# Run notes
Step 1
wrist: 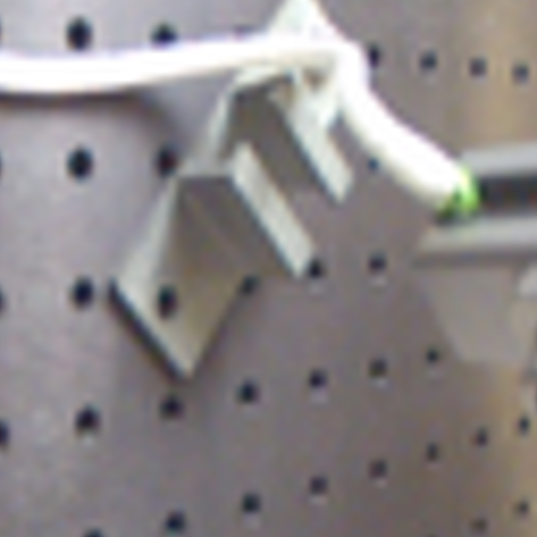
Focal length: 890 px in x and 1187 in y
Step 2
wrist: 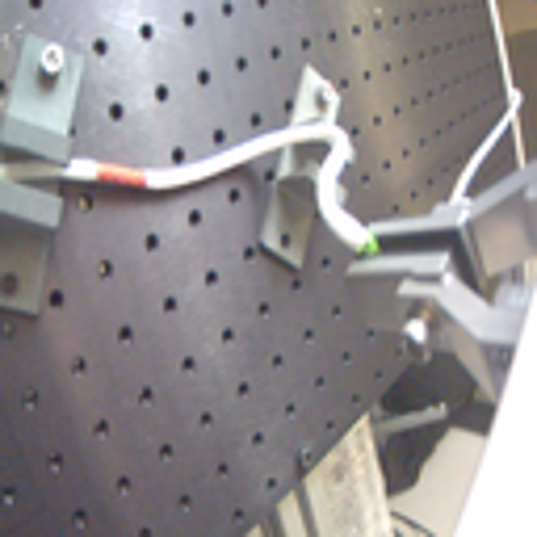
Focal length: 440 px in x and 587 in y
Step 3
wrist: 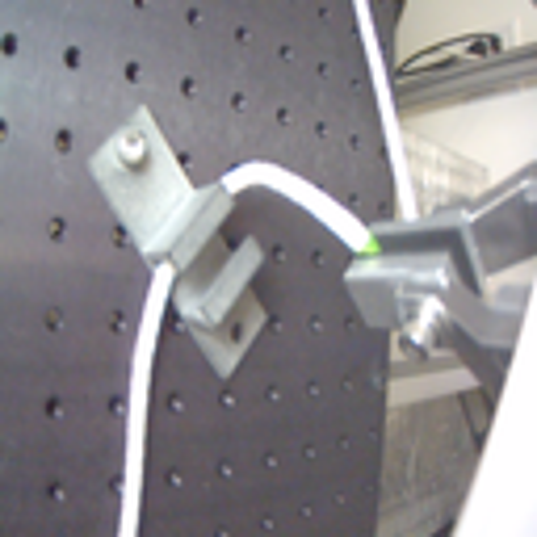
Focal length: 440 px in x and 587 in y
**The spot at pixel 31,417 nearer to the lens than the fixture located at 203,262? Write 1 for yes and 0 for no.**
1

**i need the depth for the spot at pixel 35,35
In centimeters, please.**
13.8 cm

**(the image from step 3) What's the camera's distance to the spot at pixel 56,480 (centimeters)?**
14.5 cm

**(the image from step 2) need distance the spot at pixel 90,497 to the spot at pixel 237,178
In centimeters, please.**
14.0 cm

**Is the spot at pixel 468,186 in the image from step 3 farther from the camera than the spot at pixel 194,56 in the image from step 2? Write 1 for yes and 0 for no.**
1

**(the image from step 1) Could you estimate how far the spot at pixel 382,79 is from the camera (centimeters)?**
27.1 cm

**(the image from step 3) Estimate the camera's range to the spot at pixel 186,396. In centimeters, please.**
17.6 cm

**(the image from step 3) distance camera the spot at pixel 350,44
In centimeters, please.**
23.0 cm

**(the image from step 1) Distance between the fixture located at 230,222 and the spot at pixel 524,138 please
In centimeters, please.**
14.2 cm

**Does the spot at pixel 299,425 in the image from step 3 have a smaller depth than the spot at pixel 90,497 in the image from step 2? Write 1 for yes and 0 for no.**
0

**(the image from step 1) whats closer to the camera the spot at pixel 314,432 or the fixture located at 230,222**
The fixture located at 230,222

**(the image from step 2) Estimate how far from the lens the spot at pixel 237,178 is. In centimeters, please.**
22.6 cm

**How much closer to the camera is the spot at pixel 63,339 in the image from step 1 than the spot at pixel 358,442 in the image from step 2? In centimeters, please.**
25.5 cm

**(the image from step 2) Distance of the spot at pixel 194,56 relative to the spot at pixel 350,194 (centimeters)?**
11.9 cm

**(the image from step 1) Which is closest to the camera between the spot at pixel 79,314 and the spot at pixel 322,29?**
The spot at pixel 79,314

